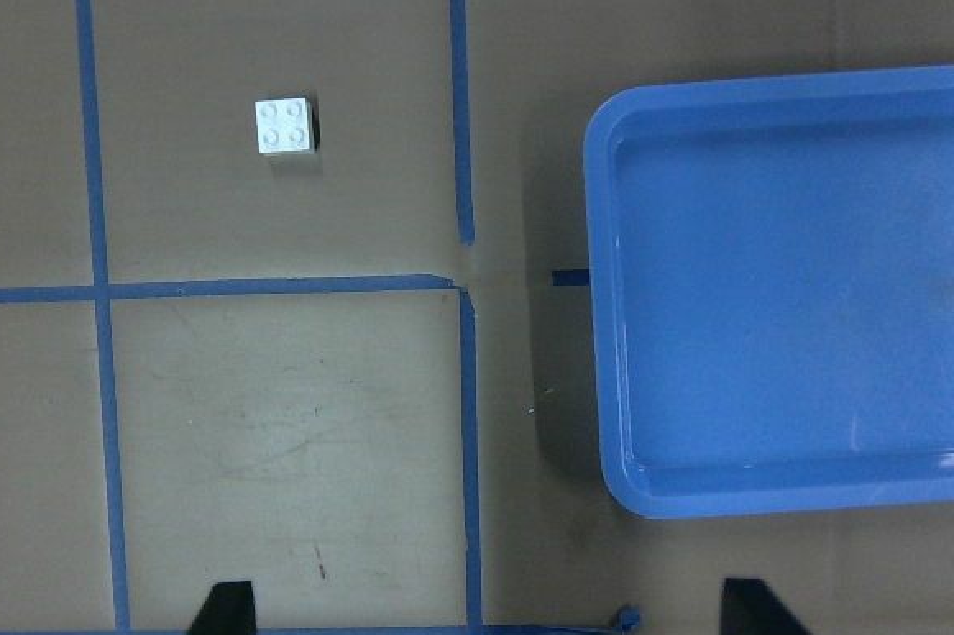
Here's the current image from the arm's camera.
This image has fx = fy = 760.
- the blue tray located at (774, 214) lateral position vs fingertips: 20.4 centimetres right
- wrist image vertical delta from the tool axis to the blue tray: 8.4 centimetres up
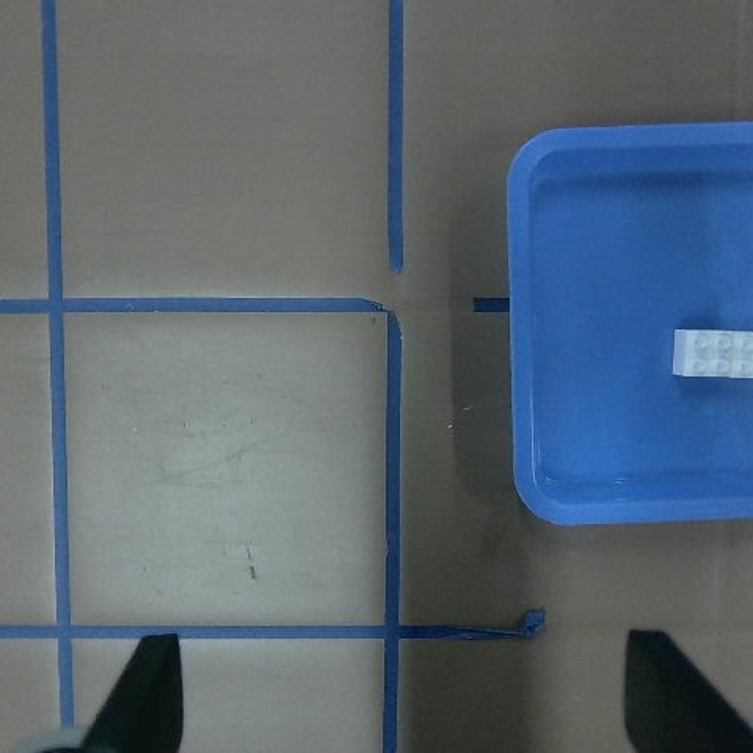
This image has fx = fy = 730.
- the blue tray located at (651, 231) lateral position vs fingertips: 19.8 centimetres right
- wrist image vertical delta from the tool axis to the blue tray: 12.1 centimetres up
